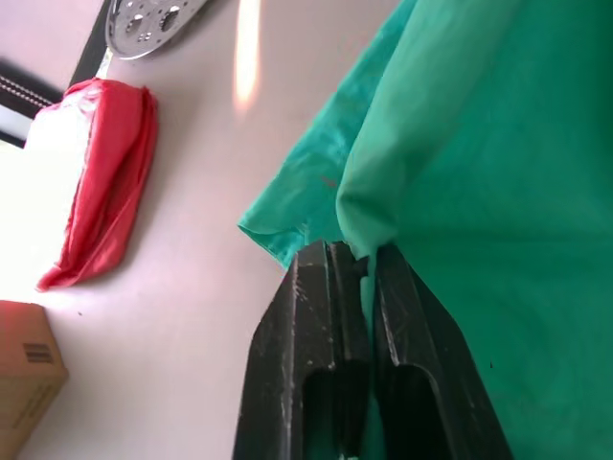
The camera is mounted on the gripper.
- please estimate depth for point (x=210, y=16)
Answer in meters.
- 0.362 m
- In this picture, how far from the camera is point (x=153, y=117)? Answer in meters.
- 0.337 m
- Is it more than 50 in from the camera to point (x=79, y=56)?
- no
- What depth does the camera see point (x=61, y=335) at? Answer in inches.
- 12.9 in
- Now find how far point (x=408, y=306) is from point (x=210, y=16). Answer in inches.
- 15.1 in
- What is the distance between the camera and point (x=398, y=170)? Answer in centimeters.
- 7.8 cm
